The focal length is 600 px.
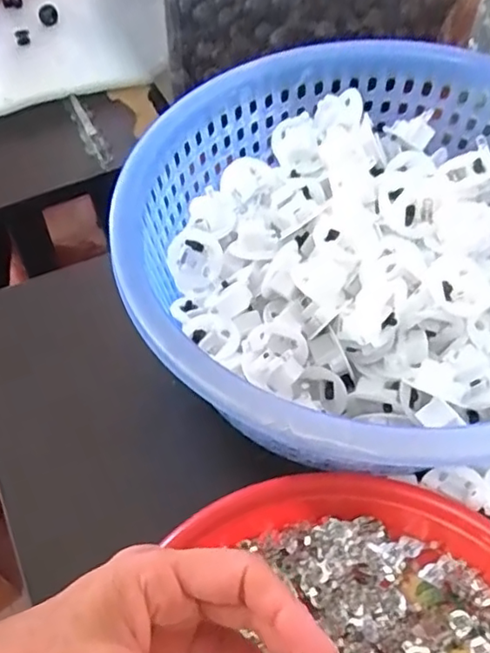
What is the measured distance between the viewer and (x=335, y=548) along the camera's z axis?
1.044ft

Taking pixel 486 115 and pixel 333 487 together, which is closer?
pixel 333 487

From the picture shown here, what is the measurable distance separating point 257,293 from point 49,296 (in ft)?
0.57

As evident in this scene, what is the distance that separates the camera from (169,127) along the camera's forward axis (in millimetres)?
374

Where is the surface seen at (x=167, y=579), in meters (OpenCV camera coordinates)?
(-0.029, 0.096, 0.210)

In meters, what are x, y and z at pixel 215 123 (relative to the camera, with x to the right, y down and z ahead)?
(-0.022, -0.119, 0.407)

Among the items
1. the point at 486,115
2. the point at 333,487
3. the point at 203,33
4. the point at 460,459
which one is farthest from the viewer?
the point at 203,33

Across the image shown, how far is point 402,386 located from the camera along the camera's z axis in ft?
1.06

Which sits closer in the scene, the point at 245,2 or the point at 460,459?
the point at 460,459

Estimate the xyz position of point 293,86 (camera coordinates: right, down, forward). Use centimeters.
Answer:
(2.7, -14.2, 42.2)

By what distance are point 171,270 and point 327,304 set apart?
0.10 m

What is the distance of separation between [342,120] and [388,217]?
0.09 metres

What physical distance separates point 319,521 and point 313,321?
4.33 inches

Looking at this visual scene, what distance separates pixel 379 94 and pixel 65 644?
1.252 feet

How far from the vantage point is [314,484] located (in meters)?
0.32

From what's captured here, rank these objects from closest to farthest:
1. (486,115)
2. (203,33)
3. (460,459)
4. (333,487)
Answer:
(460,459), (333,487), (486,115), (203,33)

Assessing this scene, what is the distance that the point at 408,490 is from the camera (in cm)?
31.8

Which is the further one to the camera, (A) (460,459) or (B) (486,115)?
(B) (486,115)

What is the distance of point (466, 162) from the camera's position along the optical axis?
396 millimetres

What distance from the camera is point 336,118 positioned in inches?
16.32

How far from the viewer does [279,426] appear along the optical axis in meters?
0.25

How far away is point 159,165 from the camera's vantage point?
37.2 cm

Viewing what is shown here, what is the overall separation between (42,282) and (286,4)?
30.0 cm
